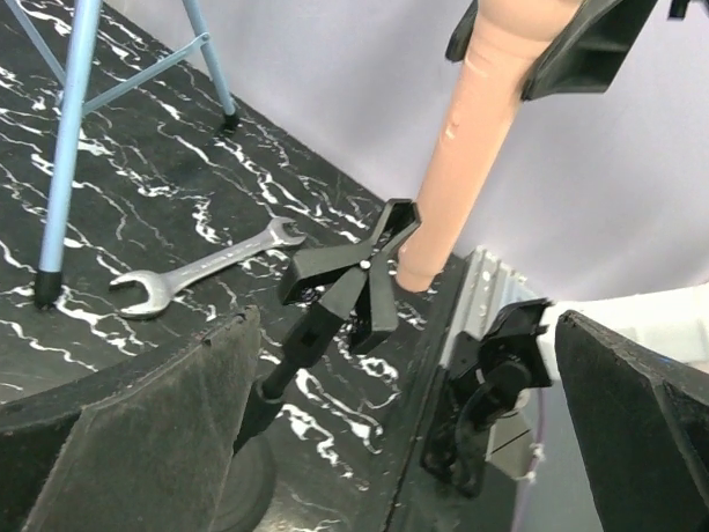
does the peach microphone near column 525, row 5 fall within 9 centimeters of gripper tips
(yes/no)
No
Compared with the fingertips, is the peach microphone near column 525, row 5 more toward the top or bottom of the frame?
Top
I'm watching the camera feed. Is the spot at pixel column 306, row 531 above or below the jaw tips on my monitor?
Below
